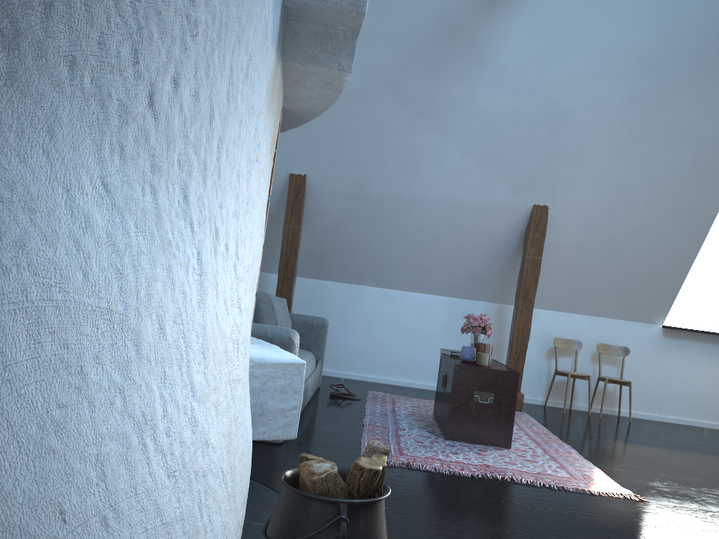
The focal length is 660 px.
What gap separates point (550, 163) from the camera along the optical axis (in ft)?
18.6

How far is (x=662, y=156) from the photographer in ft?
18.1

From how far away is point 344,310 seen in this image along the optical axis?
674 centimetres

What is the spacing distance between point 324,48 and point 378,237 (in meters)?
4.79

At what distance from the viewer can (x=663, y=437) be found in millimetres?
5543

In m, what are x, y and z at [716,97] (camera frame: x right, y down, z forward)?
(2.81, -1.36, 5.17)

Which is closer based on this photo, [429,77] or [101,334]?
[101,334]

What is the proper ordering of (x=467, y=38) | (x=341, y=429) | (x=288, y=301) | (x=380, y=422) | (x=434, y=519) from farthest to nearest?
(x=288, y=301), (x=467, y=38), (x=380, y=422), (x=341, y=429), (x=434, y=519)

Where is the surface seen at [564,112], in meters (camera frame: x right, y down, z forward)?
(1.68, -1.29, 5.38)

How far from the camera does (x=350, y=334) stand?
6.73 metres

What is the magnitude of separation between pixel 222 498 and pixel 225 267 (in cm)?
39

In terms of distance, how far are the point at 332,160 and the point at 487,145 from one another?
53.4 inches

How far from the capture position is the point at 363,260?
6542 millimetres

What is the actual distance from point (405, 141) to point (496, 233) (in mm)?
1265

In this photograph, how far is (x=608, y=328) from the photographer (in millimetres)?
6653

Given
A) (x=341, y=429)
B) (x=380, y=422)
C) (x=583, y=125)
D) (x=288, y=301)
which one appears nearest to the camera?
(x=341, y=429)

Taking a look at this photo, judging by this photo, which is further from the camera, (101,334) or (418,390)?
(418,390)

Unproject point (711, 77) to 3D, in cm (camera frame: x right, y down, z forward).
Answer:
(273, -149, 508)

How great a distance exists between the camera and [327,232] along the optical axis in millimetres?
6385

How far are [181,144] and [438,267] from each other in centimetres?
556

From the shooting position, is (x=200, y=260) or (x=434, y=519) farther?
(x=434, y=519)

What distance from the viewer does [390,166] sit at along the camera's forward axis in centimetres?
587

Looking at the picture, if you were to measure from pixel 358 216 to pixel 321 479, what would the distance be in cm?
458
